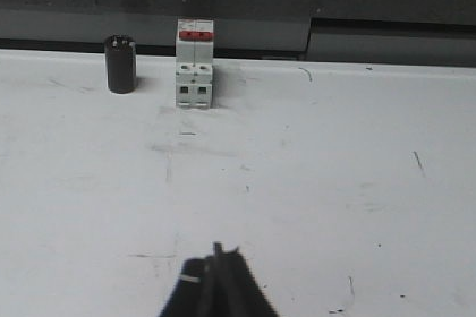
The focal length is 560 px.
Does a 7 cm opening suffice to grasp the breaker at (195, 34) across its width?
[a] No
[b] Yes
[b] Yes
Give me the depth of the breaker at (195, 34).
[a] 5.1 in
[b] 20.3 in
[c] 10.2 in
[b] 20.3 in
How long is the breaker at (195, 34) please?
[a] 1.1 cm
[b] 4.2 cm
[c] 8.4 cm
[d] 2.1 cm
[c] 8.4 cm
